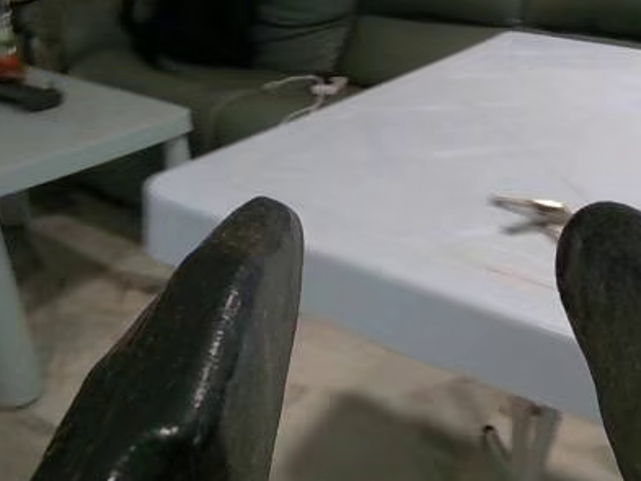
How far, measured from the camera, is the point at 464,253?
0.34 m

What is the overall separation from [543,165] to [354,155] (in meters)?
0.14

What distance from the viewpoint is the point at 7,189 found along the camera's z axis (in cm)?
107.8

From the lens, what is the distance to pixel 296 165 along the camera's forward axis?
0.45m

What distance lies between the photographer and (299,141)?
490 millimetres

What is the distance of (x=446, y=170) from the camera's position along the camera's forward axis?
450 millimetres

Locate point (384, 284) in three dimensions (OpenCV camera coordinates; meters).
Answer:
(0.030, 0.021, 0.313)

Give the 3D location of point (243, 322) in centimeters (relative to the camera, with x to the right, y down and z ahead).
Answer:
(-0.8, 0.8, 6.9)

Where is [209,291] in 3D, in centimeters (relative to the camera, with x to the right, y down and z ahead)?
(-1.2, 0.5, 7.2)

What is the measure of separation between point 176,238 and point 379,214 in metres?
0.11

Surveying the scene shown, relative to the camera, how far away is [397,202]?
400mm

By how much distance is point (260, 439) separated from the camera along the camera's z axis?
0.07m

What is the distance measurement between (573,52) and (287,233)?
862 millimetres

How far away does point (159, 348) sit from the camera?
65mm

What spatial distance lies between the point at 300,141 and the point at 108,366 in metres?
0.43

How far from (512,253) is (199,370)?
0.30 meters

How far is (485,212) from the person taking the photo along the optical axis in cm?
39.2

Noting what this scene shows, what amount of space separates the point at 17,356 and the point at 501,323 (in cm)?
110.0
